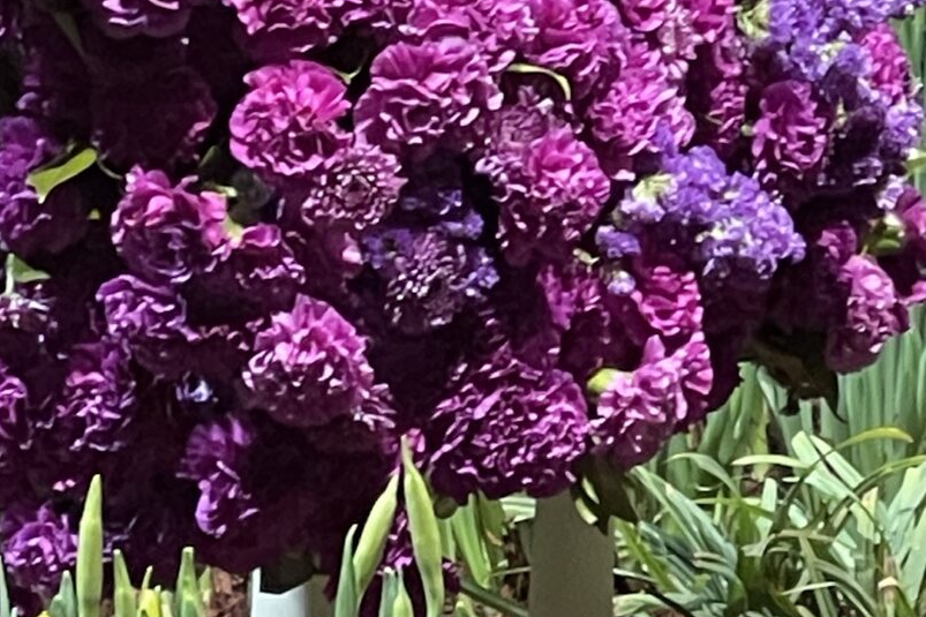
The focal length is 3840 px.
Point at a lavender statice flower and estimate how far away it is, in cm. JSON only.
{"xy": [706, 222], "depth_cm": 153.8}
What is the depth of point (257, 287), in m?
1.489
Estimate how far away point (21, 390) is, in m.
1.526
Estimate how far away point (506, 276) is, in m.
1.528
